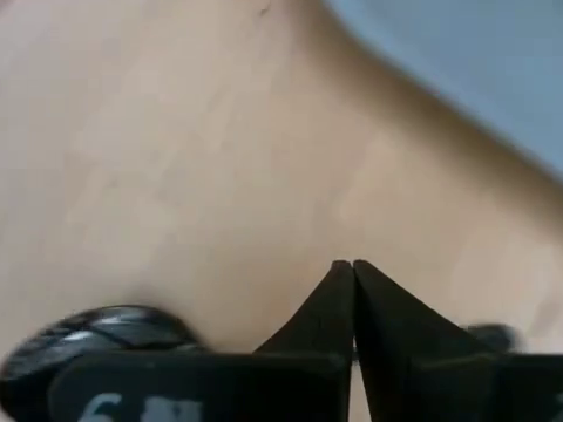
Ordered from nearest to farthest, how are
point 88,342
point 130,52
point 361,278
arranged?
point 361,278 → point 88,342 → point 130,52

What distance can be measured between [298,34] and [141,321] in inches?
4.84

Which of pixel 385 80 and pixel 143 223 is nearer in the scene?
pixel 143 223

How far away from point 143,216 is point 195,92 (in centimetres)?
5.0

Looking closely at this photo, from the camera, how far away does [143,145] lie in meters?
0.139

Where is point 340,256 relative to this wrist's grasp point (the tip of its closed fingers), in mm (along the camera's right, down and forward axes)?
(3, -3, 32)

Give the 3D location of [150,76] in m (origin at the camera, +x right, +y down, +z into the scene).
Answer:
(-0.048, -0.050, 0.144)

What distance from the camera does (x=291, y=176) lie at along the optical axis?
144mm

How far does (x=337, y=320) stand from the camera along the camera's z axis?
69mm

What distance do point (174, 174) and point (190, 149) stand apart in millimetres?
11

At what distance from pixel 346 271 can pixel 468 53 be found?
0.125m

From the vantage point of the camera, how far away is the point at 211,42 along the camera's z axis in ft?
0.492

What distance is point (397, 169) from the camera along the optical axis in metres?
0.150

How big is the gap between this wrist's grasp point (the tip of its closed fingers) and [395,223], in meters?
0.048

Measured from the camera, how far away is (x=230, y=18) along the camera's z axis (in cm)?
15.3

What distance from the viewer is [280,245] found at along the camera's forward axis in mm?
138

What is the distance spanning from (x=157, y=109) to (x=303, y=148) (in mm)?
55

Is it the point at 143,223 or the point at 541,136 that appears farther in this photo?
the point at 541,136

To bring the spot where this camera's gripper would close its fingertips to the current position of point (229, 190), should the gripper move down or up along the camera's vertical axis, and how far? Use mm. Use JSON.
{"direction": "up", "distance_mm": 28}

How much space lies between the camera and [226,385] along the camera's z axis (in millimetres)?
36

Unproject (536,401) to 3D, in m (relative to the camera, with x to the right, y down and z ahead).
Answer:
(0.025, 0.018, 0.034)

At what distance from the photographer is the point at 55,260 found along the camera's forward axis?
128mm

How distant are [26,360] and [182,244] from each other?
2.18 inches

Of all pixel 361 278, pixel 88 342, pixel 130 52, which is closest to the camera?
pixel 361 278

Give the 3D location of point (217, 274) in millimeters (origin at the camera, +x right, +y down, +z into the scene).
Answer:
(-22, 22, 134)

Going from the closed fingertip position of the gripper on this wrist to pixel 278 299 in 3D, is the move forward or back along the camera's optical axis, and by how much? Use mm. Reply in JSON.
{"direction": "forward", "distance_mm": 26}
